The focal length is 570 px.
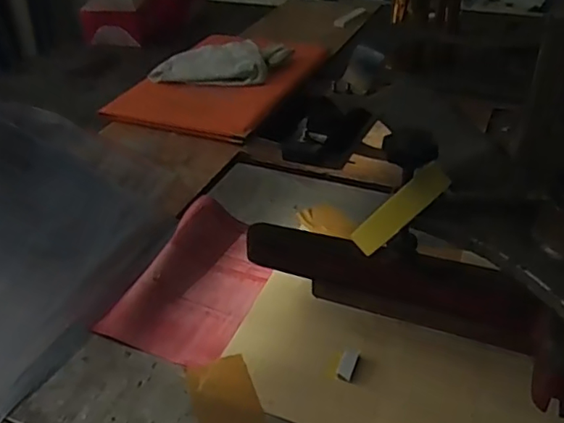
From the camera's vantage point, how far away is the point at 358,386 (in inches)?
17.38

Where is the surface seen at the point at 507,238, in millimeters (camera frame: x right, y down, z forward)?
(149, 18, 373)

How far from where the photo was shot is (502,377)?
43.5cm

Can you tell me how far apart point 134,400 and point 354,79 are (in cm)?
57.1

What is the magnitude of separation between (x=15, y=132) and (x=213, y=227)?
256 millimetres

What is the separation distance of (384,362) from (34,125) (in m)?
0.485

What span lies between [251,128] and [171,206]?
185 mm

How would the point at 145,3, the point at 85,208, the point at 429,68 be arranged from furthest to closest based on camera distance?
1. the point at 145,3
2. the point at 429,68
3. the point at 85,208

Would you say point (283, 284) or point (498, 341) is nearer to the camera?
point (498, 341)

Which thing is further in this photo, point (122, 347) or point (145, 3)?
point (145, 3)

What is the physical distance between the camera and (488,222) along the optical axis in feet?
1.246

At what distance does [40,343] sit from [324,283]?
0.252 metres

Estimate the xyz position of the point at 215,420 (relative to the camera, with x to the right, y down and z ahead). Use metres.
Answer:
(-0.049, 0.155, 0.419)

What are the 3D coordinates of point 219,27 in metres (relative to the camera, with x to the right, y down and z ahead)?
(-0.148, -0.437, 1.339)

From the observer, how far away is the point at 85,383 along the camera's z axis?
1.485ft

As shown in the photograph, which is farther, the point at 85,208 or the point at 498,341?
the point at 85,208

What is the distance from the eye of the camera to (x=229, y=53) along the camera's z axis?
92.3 cm

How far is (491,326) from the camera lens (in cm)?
42.0

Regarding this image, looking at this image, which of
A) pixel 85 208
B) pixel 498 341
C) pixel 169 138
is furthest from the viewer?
pixel 169 138

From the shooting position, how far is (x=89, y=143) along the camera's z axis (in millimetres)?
713

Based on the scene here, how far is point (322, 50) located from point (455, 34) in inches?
8.83

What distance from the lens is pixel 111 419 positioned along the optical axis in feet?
1.398

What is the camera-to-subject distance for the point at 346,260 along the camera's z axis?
0.460 metres
